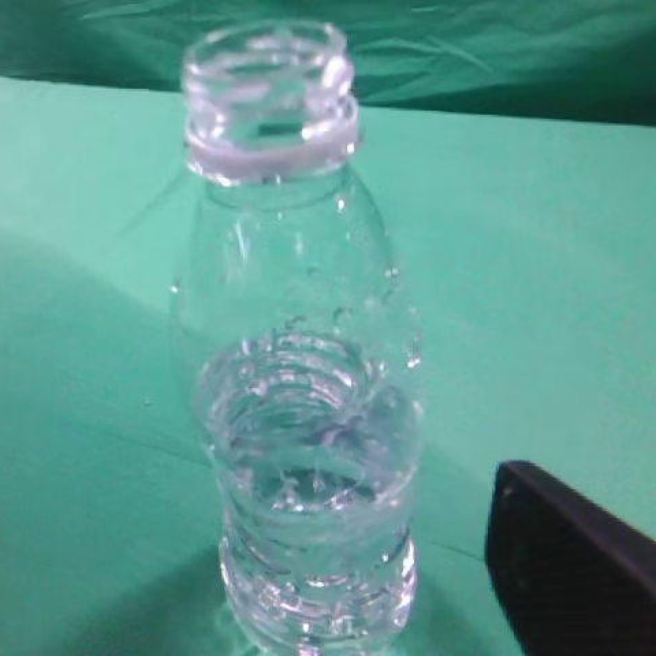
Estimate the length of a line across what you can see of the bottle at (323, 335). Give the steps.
Physical span ≈ 11.3 cm
Endpoints: (178, 367), (413, 316)
Span in the image = √((413 - 178)² + (367 - 316)²) = 240 px
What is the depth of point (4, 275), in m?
0.393
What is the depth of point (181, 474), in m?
0.267
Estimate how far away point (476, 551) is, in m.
0.223
